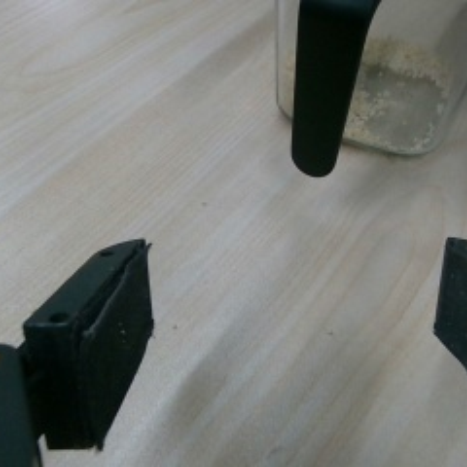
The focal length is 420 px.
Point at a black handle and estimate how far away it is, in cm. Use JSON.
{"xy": [335, 20], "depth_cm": 10.5}
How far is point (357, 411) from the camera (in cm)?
11.8
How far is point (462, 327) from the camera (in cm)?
8.6
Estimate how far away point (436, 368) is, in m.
0.124
